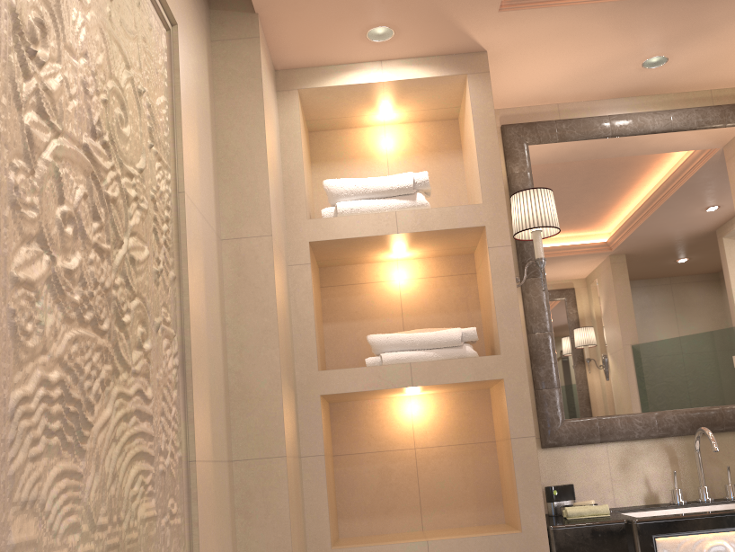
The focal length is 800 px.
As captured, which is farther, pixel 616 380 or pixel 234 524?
pixel 616 380

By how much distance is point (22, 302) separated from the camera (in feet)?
3.46

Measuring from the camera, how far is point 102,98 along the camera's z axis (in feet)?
4.82

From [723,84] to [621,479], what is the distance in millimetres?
1670

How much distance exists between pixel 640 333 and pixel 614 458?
0.49 meters

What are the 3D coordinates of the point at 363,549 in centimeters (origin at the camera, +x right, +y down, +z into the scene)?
(-1, 86, 249)

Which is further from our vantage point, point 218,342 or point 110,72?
point 218,342

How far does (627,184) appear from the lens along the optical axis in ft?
10.6

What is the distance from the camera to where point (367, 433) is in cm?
294

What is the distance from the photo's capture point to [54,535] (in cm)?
108

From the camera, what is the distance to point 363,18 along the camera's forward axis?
259cm

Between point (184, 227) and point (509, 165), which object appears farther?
point (509, 165)

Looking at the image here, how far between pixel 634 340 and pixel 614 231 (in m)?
0.44

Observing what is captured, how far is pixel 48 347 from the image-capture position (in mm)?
1120

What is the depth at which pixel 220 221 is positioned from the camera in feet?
7.75

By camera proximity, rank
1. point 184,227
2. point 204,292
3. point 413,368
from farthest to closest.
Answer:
point 413,368
point 204,292
point 184,227

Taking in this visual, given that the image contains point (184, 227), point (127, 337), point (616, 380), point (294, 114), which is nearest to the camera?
point (127, 337)

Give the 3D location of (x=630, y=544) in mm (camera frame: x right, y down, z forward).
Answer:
(825, 842, 2471)

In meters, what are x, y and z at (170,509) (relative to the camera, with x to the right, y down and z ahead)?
(-0.41, 0.48, 1.64)

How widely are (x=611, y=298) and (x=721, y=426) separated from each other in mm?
626

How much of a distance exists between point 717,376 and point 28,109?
8.91ft

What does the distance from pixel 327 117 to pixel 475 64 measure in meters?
0.61

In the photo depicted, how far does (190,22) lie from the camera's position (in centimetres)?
221
